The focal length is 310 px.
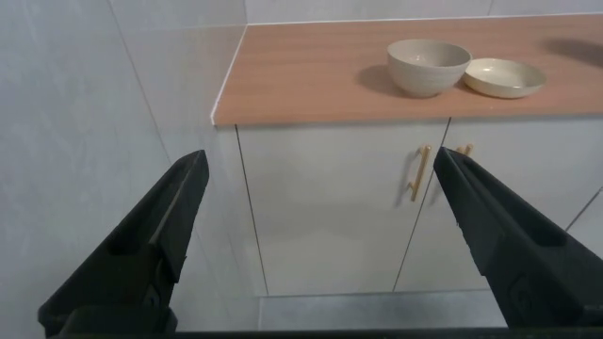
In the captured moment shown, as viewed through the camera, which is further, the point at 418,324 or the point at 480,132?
the point at 418,324

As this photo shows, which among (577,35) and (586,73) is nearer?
(586,73)

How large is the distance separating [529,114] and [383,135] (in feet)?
0.770

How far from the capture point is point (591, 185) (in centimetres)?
60.1

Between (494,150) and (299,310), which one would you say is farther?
(299,310)

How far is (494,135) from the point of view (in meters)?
0.516

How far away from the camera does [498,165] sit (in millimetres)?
564

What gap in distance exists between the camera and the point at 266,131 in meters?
0.499

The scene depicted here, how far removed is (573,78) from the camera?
1.952 ft

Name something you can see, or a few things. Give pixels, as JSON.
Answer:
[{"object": "bowl", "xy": [429, 65]}]

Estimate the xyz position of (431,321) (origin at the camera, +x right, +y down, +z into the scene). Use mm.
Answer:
(423, 483, 989)

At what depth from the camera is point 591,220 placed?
682mm

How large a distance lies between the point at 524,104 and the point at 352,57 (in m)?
0.348

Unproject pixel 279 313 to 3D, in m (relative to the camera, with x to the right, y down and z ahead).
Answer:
(-0.072, 0.466, 1.016)

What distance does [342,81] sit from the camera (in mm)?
580

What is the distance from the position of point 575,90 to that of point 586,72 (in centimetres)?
13.4

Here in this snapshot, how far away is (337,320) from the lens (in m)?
1.000

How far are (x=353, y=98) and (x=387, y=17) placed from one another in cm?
52.5
